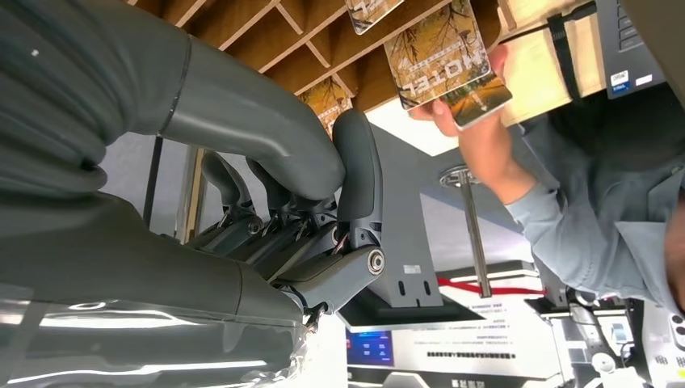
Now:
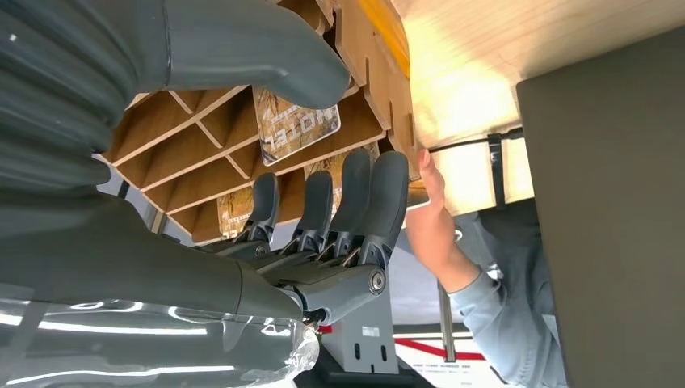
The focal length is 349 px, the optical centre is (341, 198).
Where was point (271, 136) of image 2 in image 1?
[362, 1]
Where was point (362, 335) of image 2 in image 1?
[404, 273]
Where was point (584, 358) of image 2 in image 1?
out of view
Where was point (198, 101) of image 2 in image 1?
out of view
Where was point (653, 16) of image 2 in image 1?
out of view
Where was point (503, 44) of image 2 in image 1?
out of view
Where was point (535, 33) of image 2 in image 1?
out of view
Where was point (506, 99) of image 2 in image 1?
out of view
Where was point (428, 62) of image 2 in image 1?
out of view
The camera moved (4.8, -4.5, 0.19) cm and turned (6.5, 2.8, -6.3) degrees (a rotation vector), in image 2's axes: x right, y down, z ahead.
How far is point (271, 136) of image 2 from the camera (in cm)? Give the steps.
Match in image 1: (362, 1)
Lens distortion: small
Without the rotation = (362, 1) rotated by (-6.5, -2.8, 6.3) degrees = (362, 53)
Parallax in x = 362 - 271 = 91 px
Pixels from centre = 362 - 341 = 21 px
Depth = (focal length * move right - pixels from centre * move ahead) / parallax = (349 * 4.8 - 21 * 0.19) / 91 = (1675.2 - 3.99) / 91 = 1671.21 / 91 = 18.4 cm
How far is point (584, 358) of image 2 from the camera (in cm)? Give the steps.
Match in image 1: out of view, so can't triangulate
Estimated depth: about 12.6 cm
